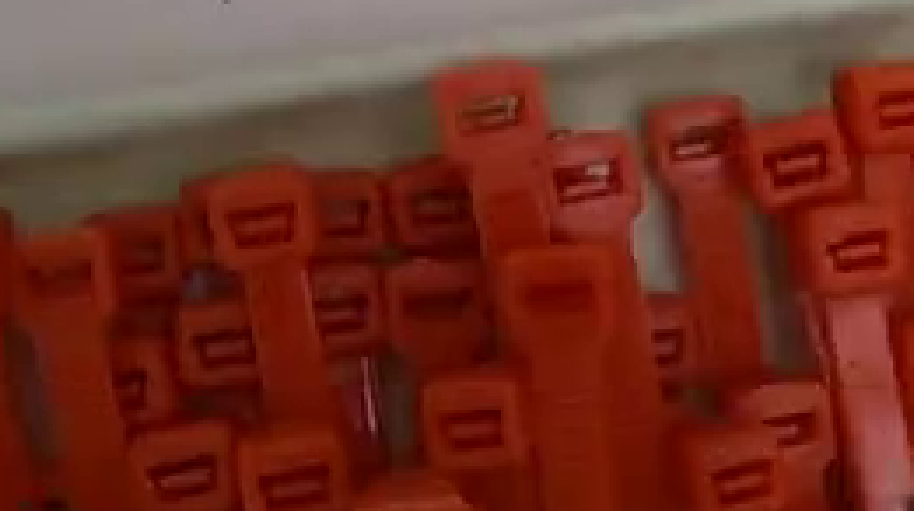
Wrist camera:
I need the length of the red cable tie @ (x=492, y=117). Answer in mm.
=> The physical length of the red cable tie @ (x=492, y=117) comes to roughly 17 mm.
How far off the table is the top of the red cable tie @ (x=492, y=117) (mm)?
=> The top of the red cable tie @ (x=492, y=117) is 18 mm above the table.
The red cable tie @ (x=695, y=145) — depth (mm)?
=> The camera sees the red cable tie @ (x=695, y=145) at a depth of 133 mm.
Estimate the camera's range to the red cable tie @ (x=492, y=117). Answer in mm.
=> The camera sees the red cable tie @ (x=492, y=117) at a depth of 123 mm.
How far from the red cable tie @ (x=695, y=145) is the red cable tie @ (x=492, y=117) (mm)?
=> The distance of the red cable tie @ (x=492, y=117) from the red cable tie @ (x=695, y=145) is about 22 mm.
